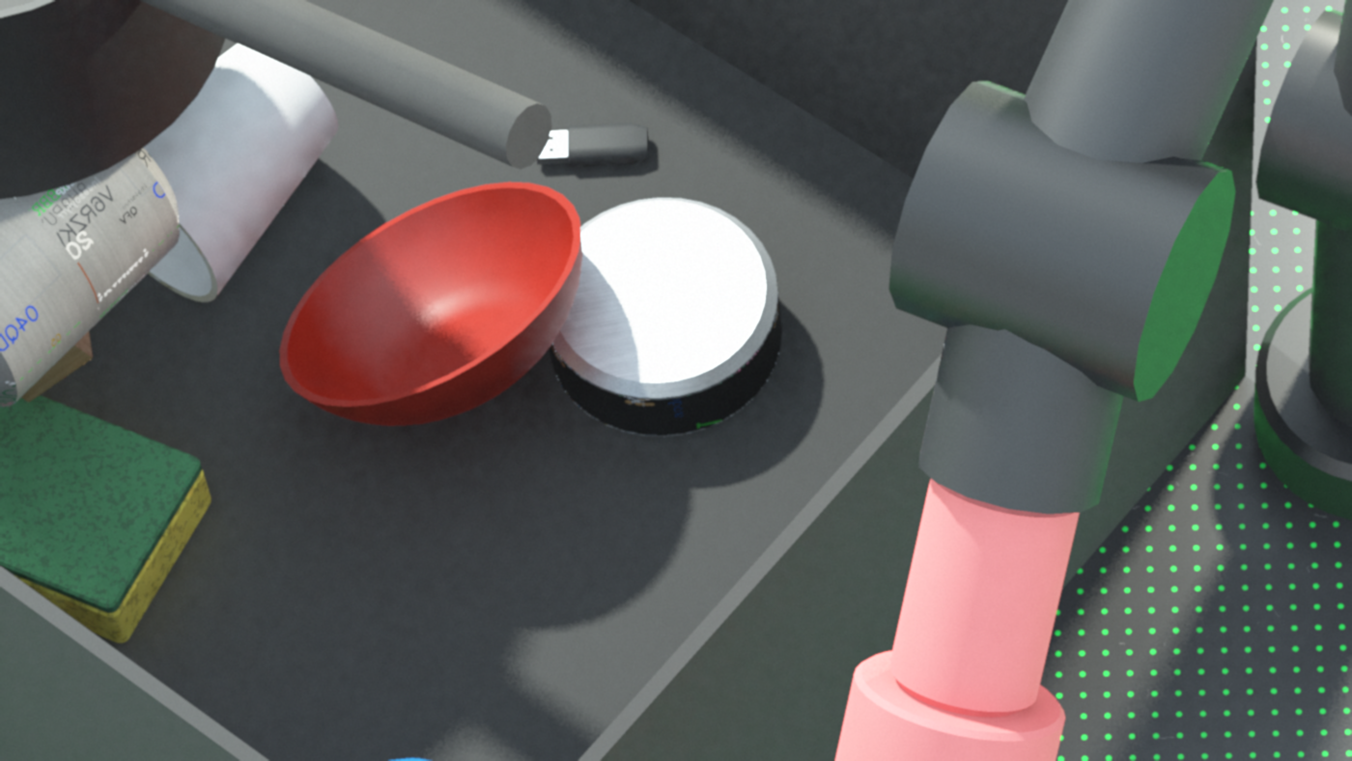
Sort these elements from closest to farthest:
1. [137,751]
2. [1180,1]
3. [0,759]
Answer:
[1180,1], [137,751], [0,759]

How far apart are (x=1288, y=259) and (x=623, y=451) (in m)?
0.253

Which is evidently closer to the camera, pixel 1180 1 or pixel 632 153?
pixel 1180 1

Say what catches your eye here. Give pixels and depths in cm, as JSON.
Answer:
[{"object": "bowl", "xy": [437, 306], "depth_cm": 186.6}]

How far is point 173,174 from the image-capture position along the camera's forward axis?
1.842m

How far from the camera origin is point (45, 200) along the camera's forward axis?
175.3 cm

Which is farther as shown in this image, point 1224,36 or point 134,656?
point 134,656

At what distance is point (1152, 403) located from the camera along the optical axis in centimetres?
177.7

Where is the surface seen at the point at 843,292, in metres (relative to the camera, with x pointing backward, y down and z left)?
(-1.873, -0.032, -0.061)

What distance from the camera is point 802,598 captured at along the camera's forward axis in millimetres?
1602

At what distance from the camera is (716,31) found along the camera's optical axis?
1917 millimetres

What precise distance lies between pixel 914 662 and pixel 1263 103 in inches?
21.29

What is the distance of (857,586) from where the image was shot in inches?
64.41

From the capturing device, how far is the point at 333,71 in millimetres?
1639

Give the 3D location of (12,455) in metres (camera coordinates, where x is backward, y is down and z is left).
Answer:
(-1.830, 0.027, 0.237)

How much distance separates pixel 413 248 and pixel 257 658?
0.544 feet

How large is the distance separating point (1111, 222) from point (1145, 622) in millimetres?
458

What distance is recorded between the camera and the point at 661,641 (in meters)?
1.803
